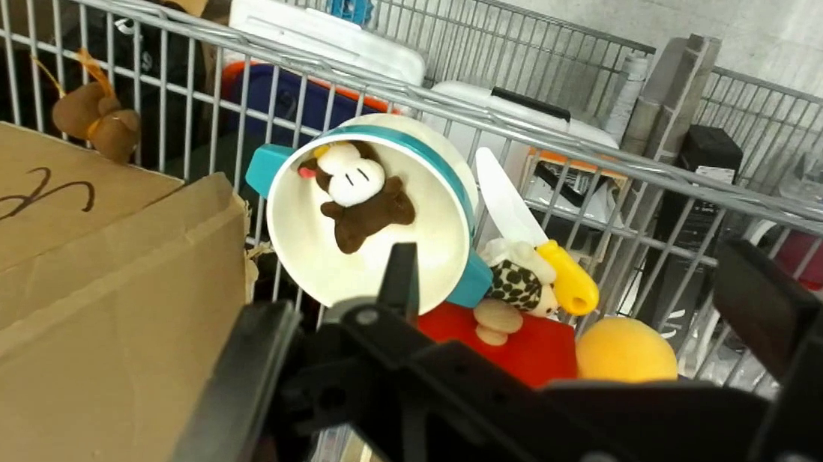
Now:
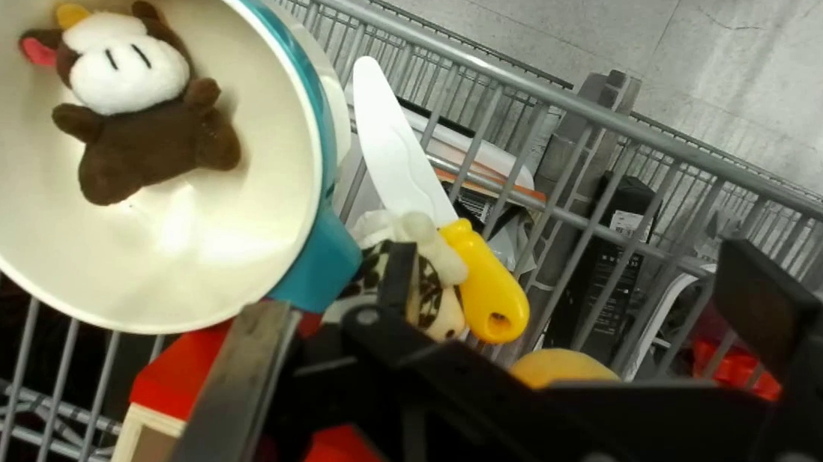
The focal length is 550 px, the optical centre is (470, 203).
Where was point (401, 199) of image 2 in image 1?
[512, 232]
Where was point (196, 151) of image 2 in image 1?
[392, 217]
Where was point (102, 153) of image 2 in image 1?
[346, 226]
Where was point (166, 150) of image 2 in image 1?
[376, 218]
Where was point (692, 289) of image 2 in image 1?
[777, 228]
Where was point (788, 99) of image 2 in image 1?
out of view
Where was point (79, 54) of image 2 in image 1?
[330, 175]
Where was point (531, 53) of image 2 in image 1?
[615, 16]
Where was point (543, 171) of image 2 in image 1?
[630, 132]
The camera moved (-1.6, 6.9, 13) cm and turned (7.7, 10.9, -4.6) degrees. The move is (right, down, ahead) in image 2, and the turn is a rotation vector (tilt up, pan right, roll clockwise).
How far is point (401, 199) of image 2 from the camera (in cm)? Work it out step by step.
Match in image 1: (512, 232)
Lens distortion: small
With the camera's turn undone = (512, 232) rotated by (-7.7, -10.9, 4.6) degrees = (401, 307)
Parallax in y = 307 - 199 = 108 px
Pixels from centre = 307 - 203 = 104 px
Depth = (focal length * move down - pixels from centre * move ahead) / parallax = (550 * 6.9 - 104 * 13) / 108 = (3795 - 1352) / 108 = 2443 / 108 = 22.6 cm
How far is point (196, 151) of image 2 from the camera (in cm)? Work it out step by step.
Match in image 1: (392, 217)
Lens distortion: small
With the camera's turn undone = (392, 217) rotated by (-7.7, -10.9, 4.6) degrees = (275, 283)
Parallax in y = 283 - 151 = 132 px
Pixels from centre = 283 - 203 = 80 px
Depth = (focal length * move down - pixels from centre * move ahead) / parallax = (550 * 6.9 - 80 * 13) / 132 = (3795 - 1040) / 132 = 2755 / 132 = 20.9 cm
